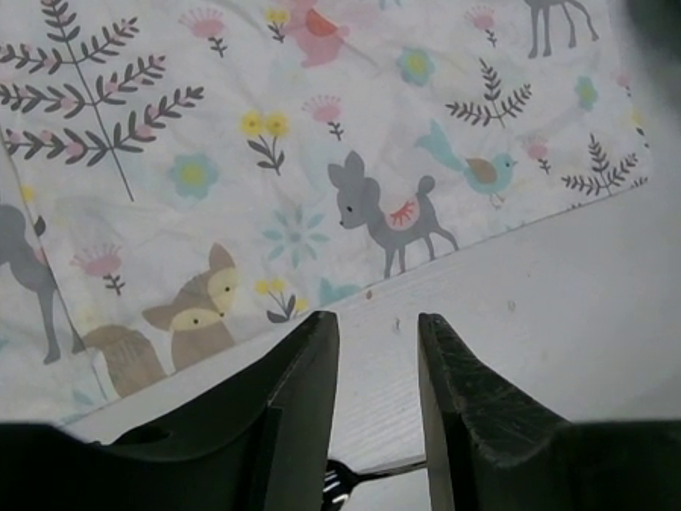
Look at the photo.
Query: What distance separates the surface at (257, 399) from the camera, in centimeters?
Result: Roughly 9.1 cm.
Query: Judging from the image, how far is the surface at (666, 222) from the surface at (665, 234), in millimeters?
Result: 10 mm
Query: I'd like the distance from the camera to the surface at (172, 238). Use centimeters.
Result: The camera is 33.7 cm from the surface at (172, 238).
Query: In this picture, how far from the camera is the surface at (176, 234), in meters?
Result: About 0.337 m.
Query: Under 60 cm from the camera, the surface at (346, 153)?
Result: Yes
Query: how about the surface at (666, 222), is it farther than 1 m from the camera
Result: No
